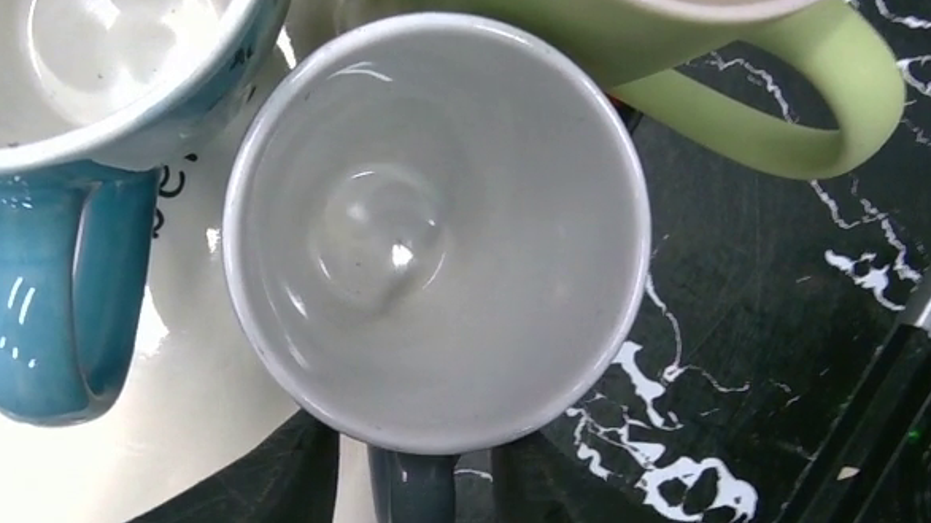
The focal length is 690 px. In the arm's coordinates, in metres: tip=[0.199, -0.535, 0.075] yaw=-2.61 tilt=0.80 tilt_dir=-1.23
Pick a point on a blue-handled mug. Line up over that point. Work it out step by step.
Blue-handled mug: at (21, 70)
Spot straight below the gripper: (412, 414)
Offset right in the picture ~ -0.088 m
Offset up in the picture ~ 0.079 m
Picture right, in the arm's axes = (cos(yaw), sin(yaw)) = (cos(-2.61), sin(-2.61)) = (-0.862, -0.507)
Picture up, in the arm's axes = (-sin(yaw), cos(yaw)) = (0.507, -0.862)
Move = offset right * picture right + offset up * picture up = -0.088 * (-0.862, -0.507) + 0.079 * (0.507, -0.862) = (0.116, -0.023) m
Target = tip + move = (0.199, -0.535) + (0.116, -0.023) = (0.315, -0.558) m
Length of the move = sqrt(0.116**2 + (-0.023)**2) = 0.118 m
Already lined up (within 0.02 m)? 0.118 >= 0.02, so no
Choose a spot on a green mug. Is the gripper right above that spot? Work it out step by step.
Green mug: at (639, 7)
Spot straight below the gripper: (412, 414)
Offset right in the picture ~ 0.021 m
Offset up in the picture ~ 0.068 m
Picture right, in the arm's axes = (cos(yaw), sin(yaw)) = (cos(-2.61), sin(-2.61)) = (-0.862, -0.507)
Picture up, in the arm's axes = (-sin(yaw), cos(yaw)) = (0.507, -0.862)
Move = offset right * picture right + offset up * picture up = 0.021 * (-0.862, -0.507) + 0.068 * (0.507, -0.862) = (0.016, -0.069) m
Target = tip + move = (0.199, -0.535) + (0.016, -0.069) = (0.215, -0.604) m
Length of the move = sqrt(0.016**2 + (-0.069)**2) = 0.071 m
Lined up (within 0.02 m)? 0.071 >= 0.02, so no
